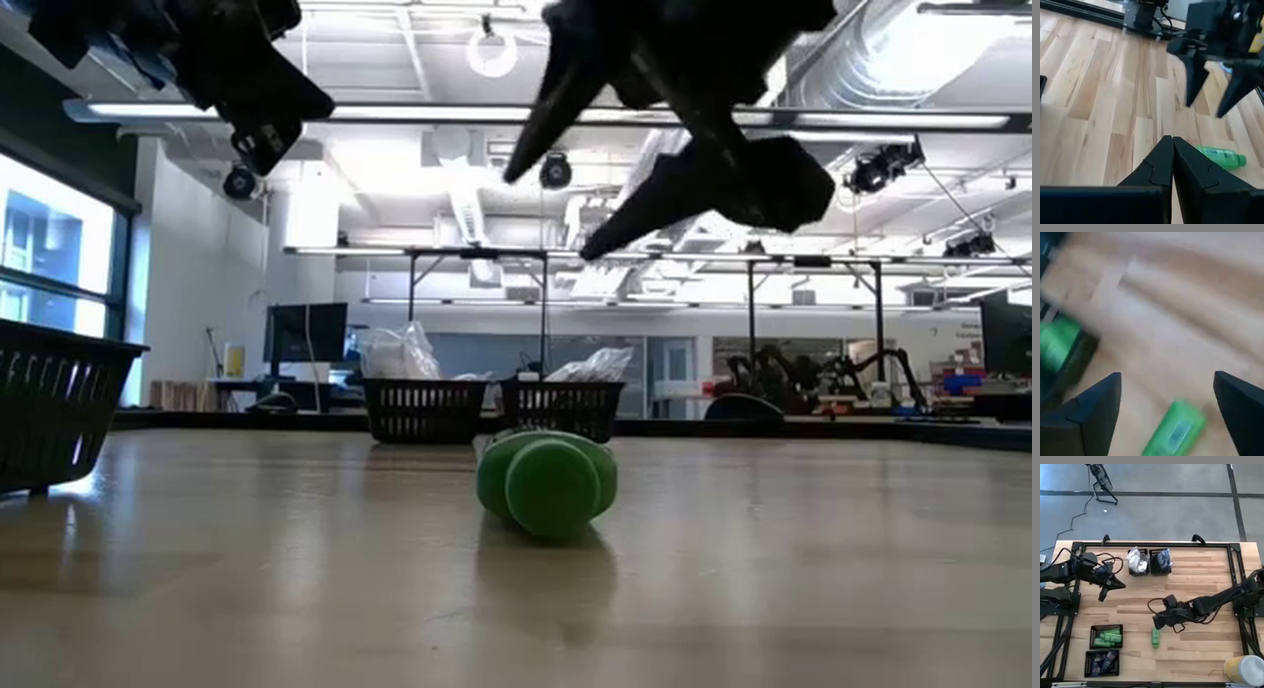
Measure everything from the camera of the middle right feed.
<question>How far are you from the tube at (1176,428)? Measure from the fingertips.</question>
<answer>4.2 inches</answer>
